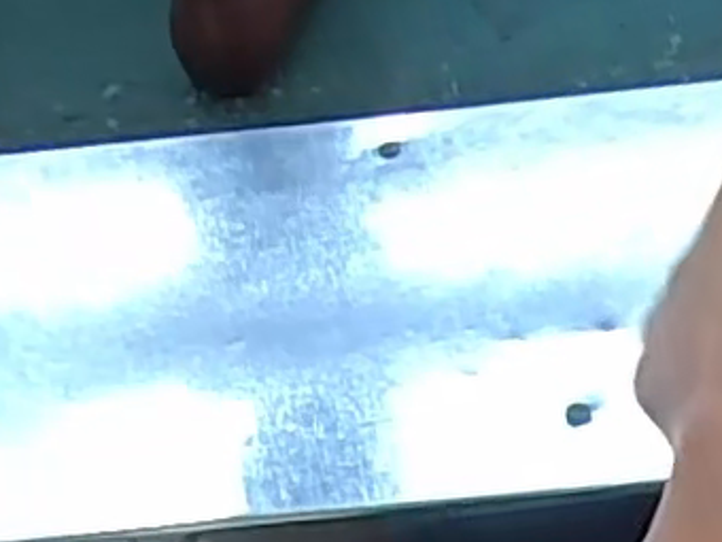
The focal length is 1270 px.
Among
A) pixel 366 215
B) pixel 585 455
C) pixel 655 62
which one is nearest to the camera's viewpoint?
pixel 585 455

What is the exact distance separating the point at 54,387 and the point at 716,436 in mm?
371

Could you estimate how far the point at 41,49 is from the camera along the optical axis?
75.4 cm

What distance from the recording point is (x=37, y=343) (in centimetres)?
57.2

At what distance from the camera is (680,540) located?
0.253 m

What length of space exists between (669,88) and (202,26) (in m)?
0.252

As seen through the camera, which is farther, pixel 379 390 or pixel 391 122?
pixel 391 122

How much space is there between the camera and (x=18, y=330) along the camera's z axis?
1.900 ft

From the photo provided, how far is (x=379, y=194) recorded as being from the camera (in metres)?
0.616

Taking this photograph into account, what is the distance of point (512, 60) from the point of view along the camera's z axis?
0.711 m

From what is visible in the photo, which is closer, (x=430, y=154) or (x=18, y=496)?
(x=18, y=496)

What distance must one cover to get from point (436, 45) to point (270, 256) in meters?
0.188

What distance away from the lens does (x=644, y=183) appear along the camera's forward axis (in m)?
0.598

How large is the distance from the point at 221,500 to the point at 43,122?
30.7 cm

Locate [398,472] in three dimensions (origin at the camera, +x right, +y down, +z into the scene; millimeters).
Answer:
(15, 81, 512)

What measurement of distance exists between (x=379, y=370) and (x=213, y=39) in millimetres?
246

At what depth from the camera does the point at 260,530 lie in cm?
50.7

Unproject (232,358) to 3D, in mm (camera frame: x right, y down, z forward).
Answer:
(-57, 38, 560)

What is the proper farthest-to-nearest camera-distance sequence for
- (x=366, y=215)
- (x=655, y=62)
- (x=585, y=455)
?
(x=655, y=62)
(x=366, y=215)
(x=585, y=455)

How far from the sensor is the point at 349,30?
717 mm

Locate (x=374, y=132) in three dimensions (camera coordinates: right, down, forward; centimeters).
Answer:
(0.7, -6.9, 63.3)

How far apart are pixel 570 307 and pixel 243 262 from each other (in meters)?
0.155

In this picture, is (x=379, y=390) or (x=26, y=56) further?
(x=26, y=56)
